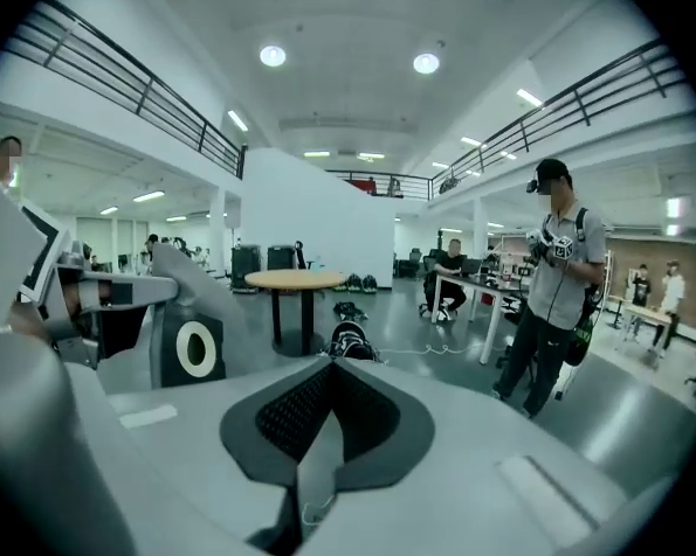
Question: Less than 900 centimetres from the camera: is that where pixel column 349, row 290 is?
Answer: Yes.

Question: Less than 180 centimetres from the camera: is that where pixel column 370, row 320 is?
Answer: No.

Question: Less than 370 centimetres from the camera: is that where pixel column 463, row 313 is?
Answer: Yes.

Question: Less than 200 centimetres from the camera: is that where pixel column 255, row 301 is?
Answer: No.

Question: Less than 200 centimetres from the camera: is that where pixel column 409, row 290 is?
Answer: No.

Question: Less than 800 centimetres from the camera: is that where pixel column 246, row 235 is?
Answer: Yes.

